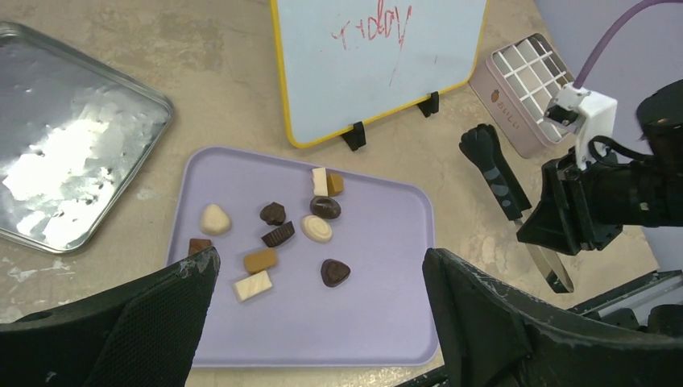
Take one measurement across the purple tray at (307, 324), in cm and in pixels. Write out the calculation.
Physical size: about 22.2 cm
Opposite edges: (302, 163), (302, 366)
Apparent size = 366 - 163 = 203 px
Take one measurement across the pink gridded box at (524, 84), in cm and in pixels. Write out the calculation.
Physical size: about 18.1 cm
Opposite edges: (500, 50), (561, 138)
Apparent size = sqrt((561 - 500)^2 + (138 - 50)^2) = 107 px
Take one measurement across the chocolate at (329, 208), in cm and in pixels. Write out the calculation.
Physical size: about 3.5 cm
Opposite edges: (309, 208), (340, 208)
Apparent size = 340 - 309 = 31 px
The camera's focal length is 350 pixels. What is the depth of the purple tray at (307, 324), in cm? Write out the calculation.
Depth = focal length * physical size / apparent size = 350 * 22.2 / 203 = 38.3 cm
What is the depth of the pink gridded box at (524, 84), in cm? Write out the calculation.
Depth = focal length * physical size / apparent size = 350 * 18.1 / 107 = 59.2 cm
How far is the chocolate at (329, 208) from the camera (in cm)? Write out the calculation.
Depth = focal length * physical size / apparent size = 350 * 3.5 / 31 = 39.5 cm
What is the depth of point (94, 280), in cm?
30.7
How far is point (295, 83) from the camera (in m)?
0.355
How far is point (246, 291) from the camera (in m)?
0.337
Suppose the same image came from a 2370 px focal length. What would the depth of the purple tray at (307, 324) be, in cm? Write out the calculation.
Depth = focal length * physical size / apparent size = 2370 * 22.2 / 203 = 259.2 cm
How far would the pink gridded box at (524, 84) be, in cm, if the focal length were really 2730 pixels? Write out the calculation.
Depth = focal length * physical size / apparent size = 2730 * 18.1 / 107 = 461.8 cm
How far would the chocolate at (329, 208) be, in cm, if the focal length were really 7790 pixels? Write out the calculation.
Depth = focal length * physical size / apparent size = 7790 * 3.5 / 31 = 879.5 cm
